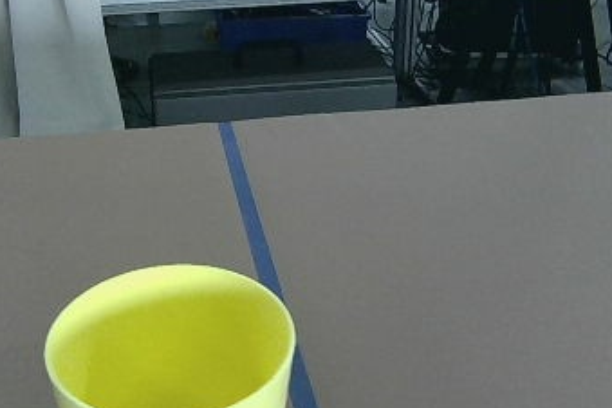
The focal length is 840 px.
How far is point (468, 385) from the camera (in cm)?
36.8
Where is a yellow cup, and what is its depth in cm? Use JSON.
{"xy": [166, 358], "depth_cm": 30.2}
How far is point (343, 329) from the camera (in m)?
0.403
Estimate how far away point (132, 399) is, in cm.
30.1
